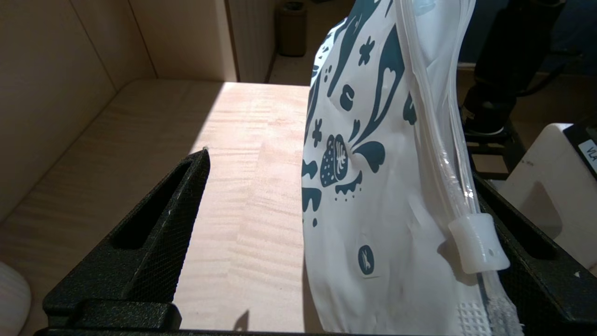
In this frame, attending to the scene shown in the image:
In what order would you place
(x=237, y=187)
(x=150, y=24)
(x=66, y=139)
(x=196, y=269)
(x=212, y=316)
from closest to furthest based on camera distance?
(x=212, y=316) < (x=196, y=269) < (x=237, y=187) < (x=66, y=139) < (x=150, y=24)

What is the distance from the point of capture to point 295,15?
180.5 centimetres

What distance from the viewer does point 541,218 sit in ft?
1.137

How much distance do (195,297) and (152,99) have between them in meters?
0.305

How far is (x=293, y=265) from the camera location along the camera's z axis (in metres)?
0.261

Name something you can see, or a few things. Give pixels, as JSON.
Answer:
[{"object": "white slider", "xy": [478, 243]}]

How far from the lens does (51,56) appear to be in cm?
33.3

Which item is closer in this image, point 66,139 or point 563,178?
point 563,178

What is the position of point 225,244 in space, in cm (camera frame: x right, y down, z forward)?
(-6.5, 6.6, 27.4)

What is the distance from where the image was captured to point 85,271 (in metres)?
0.068

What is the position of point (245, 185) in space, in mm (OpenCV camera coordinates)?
(-56, 15, 322)

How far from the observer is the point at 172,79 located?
1.522 feet

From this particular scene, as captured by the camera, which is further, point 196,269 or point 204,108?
point 204,108

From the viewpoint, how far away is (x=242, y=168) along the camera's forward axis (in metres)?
0.338

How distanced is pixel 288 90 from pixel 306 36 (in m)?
1.634

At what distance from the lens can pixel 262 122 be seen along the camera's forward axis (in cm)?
39.3

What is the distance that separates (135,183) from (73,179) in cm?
7.0

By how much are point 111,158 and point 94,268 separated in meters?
0.329
